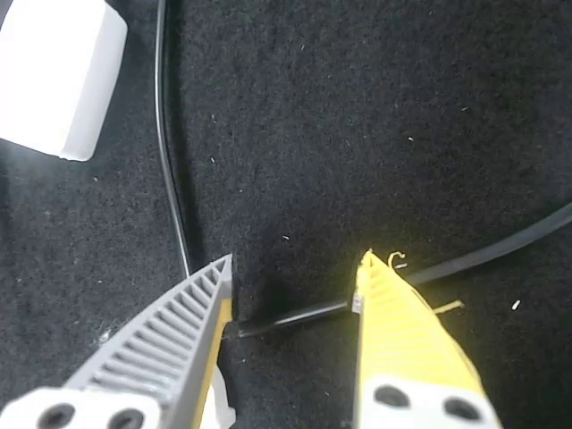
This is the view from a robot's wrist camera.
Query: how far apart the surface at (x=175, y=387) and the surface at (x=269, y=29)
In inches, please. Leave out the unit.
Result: 4.5
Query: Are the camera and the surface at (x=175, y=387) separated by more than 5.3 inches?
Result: no
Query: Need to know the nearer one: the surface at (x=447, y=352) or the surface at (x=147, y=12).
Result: surface at (x=447, y=352)
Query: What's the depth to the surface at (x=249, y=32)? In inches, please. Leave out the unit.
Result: 5.5
